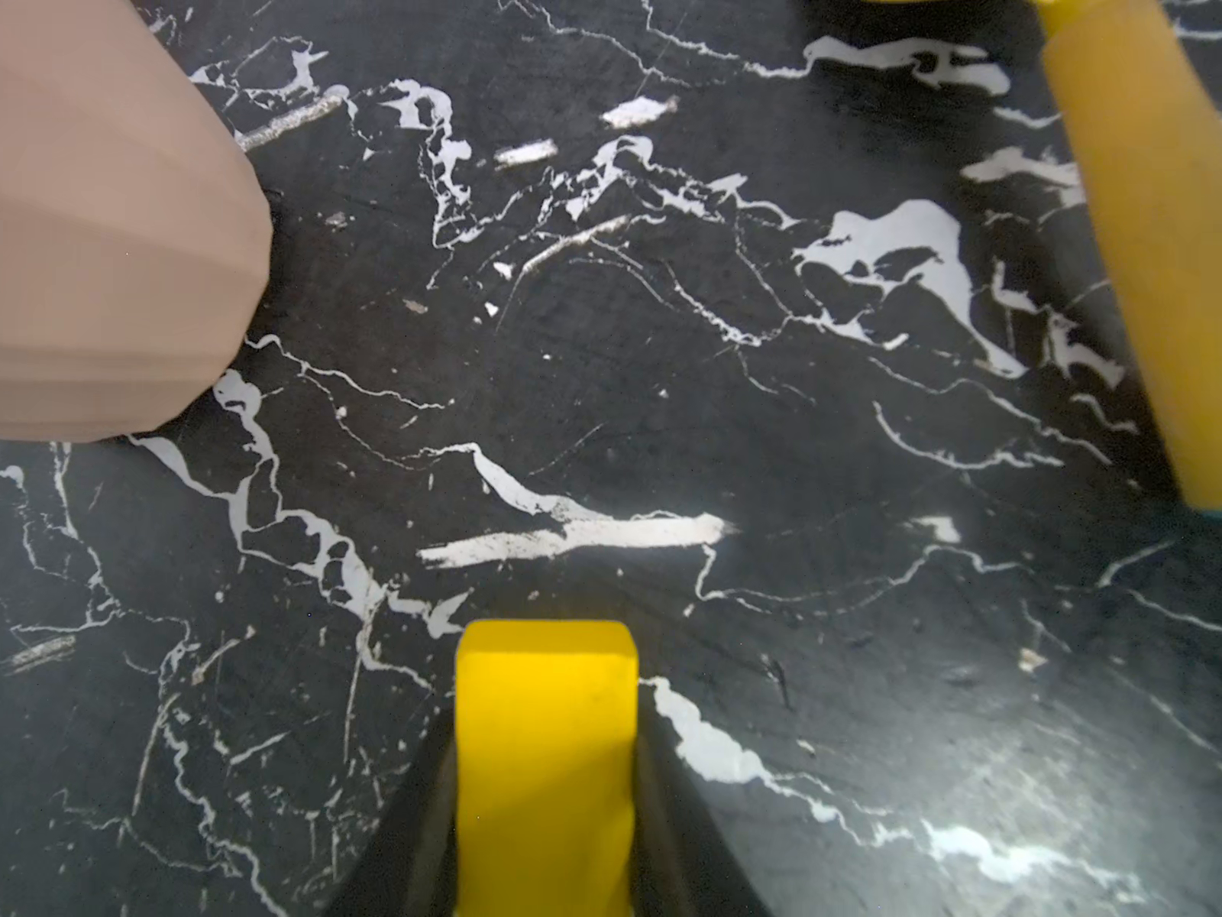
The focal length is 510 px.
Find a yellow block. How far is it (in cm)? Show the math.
Pixel: (547, 676)
Edge pixels: (457, 768), (632, 768)
Span in the image = 632 - 457 = 175 px
Physical span: about 2.7 cm
Depth = focal length * physical span / span in the image = 510 * 2.7 / 175 = 7.9 cm
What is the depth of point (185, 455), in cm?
15.7
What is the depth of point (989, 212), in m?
0.130
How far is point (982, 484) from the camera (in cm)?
11.9
